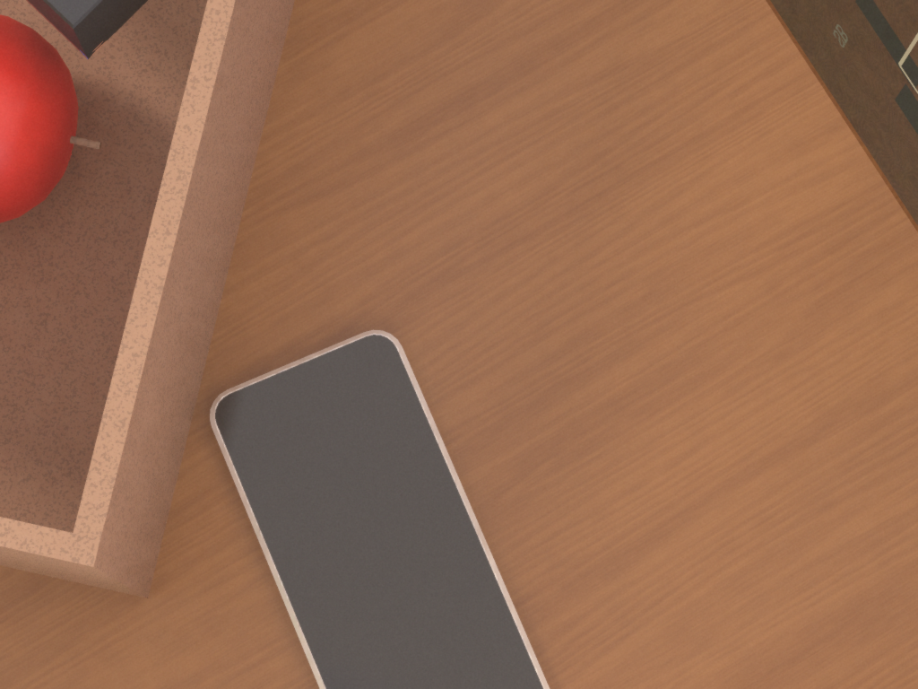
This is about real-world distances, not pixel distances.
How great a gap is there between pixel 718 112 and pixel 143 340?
244mm

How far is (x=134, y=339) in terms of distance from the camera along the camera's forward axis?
666mm

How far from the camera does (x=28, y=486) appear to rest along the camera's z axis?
0.78 meters

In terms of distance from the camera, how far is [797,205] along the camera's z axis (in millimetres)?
798

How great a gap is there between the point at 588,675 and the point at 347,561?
90mm

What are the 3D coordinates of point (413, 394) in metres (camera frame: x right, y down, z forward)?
(-0.015, 0.017, 0.776)

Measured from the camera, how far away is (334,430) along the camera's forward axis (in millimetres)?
774

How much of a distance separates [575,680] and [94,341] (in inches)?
7.95

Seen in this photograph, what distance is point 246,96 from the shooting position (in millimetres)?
747

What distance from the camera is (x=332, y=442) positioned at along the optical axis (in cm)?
77.3

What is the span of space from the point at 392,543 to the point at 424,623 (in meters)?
0.03

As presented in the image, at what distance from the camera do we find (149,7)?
2.648ft

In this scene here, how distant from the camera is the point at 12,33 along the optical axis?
744 millimetres

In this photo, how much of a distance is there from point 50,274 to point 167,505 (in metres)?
0.09

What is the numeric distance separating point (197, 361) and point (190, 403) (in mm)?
15

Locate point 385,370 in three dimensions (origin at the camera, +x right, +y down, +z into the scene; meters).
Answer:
(-0.025, 0.009, 0.778)

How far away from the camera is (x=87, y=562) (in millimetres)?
654

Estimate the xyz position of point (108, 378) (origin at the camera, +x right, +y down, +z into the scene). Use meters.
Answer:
(-0.121, 0.012, 0.782)
